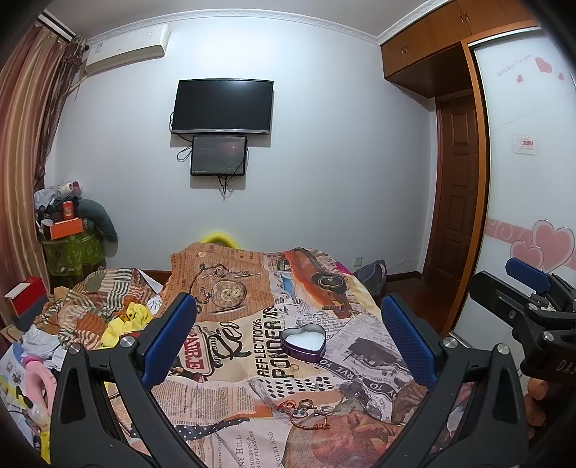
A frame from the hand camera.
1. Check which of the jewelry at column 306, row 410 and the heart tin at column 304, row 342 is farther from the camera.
the heart tin
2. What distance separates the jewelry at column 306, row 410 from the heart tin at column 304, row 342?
180 mm
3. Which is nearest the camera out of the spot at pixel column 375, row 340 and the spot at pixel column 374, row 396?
the spot at pixel column 374, row 396
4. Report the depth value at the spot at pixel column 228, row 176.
1542 mm
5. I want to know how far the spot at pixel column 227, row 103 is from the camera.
1344 mm
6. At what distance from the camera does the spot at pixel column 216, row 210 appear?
1581 mm
